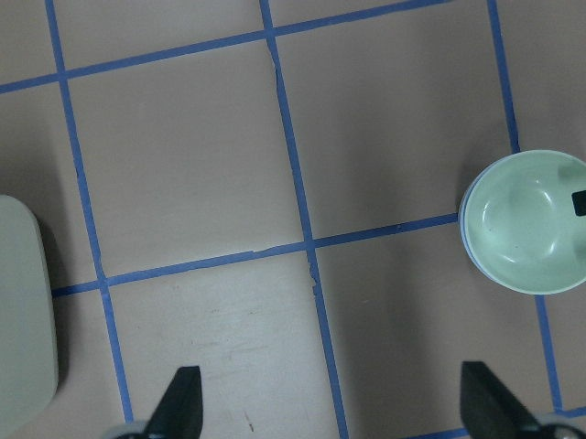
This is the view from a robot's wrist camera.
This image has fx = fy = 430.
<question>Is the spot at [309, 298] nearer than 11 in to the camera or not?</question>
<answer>No.</answer>
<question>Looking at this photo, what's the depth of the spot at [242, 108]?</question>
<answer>18.5 in.</answer>
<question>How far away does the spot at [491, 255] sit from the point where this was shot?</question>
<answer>18.3 in.</answer>
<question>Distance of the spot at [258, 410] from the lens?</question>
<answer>19.3 in.</answer>
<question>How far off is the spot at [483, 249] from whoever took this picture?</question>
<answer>18.3 in.</answer>
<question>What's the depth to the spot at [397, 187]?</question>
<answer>18.6 in.</answer>
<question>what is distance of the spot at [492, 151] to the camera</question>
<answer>18.5 in.</answer>
